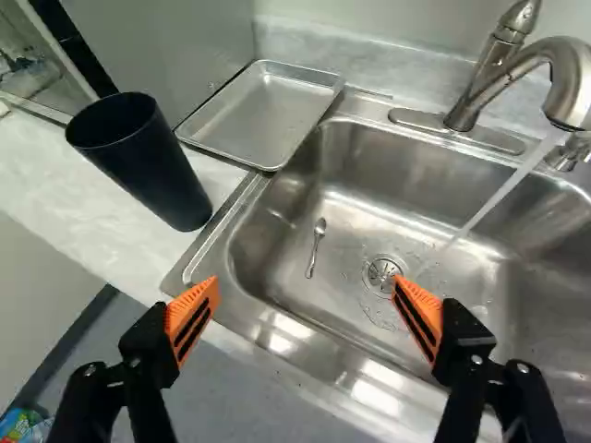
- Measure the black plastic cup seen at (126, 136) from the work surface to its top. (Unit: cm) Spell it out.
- Seventeen centimetres
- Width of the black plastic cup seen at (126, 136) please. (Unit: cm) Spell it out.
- Eight centimetres
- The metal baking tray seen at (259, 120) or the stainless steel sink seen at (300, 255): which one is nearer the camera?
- The metal baking tray
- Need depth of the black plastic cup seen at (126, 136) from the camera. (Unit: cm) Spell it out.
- Twenty-six centimetres
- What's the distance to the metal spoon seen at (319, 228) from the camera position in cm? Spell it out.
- Fifty-six centimetres
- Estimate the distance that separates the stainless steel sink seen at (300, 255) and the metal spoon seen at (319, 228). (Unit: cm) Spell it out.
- Nine centimetres
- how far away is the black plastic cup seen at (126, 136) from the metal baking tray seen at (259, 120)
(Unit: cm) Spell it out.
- Twenty-seven centimetres
